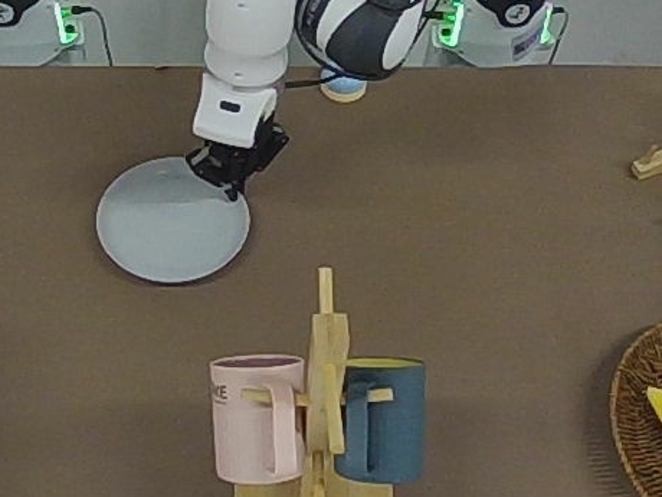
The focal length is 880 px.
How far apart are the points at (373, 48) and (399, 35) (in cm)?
3.1
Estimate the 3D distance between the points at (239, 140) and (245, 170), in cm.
16.4
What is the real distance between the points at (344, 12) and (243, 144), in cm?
16.7
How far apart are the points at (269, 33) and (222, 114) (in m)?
0.101
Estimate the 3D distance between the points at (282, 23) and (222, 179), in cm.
26.1
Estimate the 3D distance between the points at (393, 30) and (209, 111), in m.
0.203
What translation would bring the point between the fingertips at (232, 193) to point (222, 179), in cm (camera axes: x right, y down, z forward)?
-1.0, -1.5, -5.0
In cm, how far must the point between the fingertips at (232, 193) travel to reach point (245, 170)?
5.8
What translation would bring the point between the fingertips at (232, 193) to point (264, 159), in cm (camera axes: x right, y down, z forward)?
4.0, -4.0, -4.5
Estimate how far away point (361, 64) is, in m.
0.876
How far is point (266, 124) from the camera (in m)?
0.977
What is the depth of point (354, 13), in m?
0.856
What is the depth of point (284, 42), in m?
0.878
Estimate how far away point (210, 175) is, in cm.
103.4
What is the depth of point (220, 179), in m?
1.053
